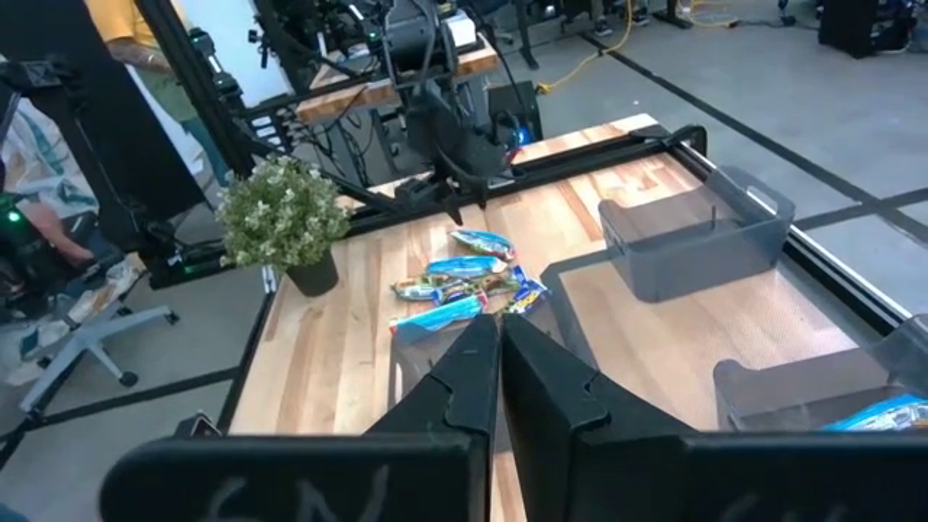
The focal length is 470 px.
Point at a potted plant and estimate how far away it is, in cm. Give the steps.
Position in the image: (282, 216)
Edges: (220, 193), (334, 240)
Size in the image = sqrt((334 - 220)**2 + (240 - 193)**2) = 123 px
Real size ~ 17.0 cm
Distance from the camera = focal length * real size / size in the image = 470 * 17.0 / 123 = 65.0 cm
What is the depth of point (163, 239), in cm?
85.4
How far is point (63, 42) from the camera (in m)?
2.576
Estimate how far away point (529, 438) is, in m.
0.081
